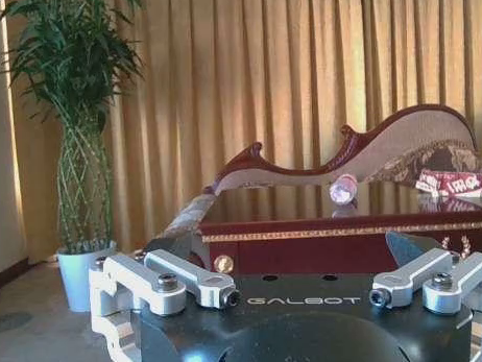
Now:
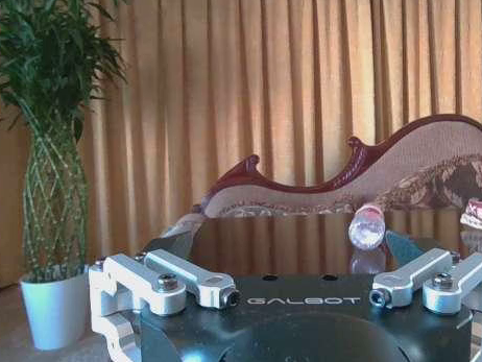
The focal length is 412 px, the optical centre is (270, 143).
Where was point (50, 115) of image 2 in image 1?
[79, 109]
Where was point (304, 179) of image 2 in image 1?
[302, 163]
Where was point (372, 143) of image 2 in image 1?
[364, 130]
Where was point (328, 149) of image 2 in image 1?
[323, 136]
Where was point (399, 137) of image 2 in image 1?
[386, 124]
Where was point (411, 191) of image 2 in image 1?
[395, 172]
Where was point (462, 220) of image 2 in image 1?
[416, 186]
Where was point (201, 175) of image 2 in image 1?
[210, 161]
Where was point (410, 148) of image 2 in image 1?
[395, 135]
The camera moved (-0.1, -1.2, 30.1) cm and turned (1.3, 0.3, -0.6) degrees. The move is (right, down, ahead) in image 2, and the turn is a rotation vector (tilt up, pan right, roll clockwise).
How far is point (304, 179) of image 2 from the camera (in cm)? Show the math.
In image 1: (302, 163)
Lens distortion: small
Corrected for the turn = (302, 163) rotated by (-1.3, -0.3, 0.6) degrees = (300, 173)
Parallax in y = 173 − 179 = -6 px, too small to triangulate
Depth ≈ 280.5 cm
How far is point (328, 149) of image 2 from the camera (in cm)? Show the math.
In image 1: (323, 136)
Lens distortion: small
Corrected for the turn = (323, 136) rotated by (-1.3, -0.3, 0.6) degrees = (321, 146)
Parallax in x = 321 − 328 = -7 px, too small to triangulate
Depth ≈ 279.0 cm
